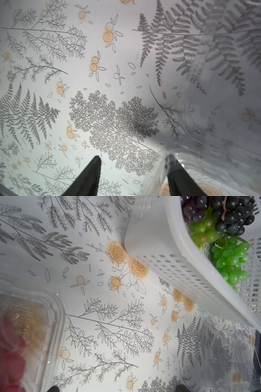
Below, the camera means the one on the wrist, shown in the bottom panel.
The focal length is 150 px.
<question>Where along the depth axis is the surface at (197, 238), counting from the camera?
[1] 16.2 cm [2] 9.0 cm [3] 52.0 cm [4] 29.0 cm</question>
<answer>4</answer>
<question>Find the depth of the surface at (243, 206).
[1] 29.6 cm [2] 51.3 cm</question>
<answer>1</answer>
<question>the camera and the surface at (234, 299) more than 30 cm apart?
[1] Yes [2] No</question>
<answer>2</answer>
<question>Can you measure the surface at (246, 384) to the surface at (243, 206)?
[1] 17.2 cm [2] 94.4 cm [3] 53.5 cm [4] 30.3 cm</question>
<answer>3</answer>
